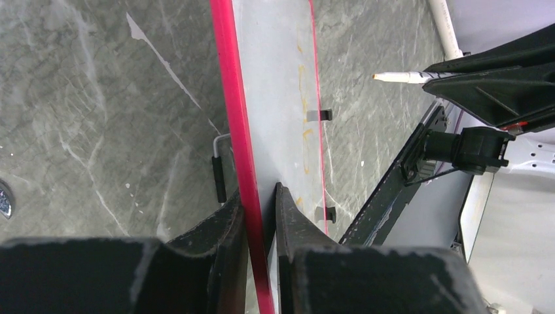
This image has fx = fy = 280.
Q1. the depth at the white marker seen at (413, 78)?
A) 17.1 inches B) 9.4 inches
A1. B

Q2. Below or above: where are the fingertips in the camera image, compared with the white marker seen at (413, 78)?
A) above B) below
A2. B

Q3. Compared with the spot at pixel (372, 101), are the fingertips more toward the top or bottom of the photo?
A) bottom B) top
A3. A

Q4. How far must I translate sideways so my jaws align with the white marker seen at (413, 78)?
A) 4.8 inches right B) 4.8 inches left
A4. A

